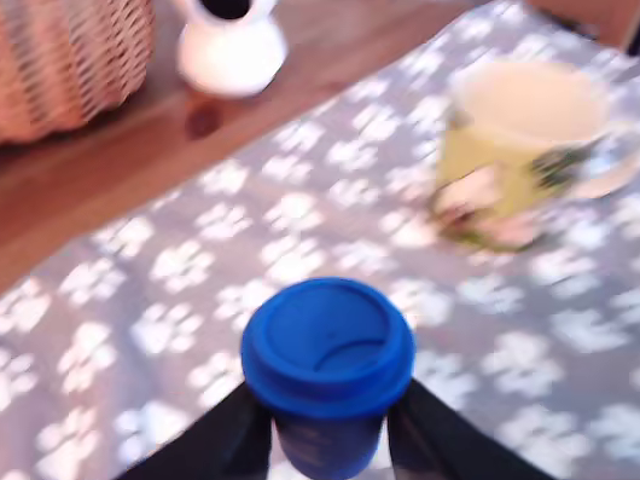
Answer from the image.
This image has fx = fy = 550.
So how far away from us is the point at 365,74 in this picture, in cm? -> Roughly 46 centimeters
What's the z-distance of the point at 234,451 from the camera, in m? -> Roughly 0.09 meters
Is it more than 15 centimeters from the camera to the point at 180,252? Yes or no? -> Yes
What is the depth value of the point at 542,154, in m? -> Roughly 0.25 meters
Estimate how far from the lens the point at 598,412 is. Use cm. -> Roughly 25 centimeters
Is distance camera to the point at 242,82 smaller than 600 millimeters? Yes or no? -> Yes
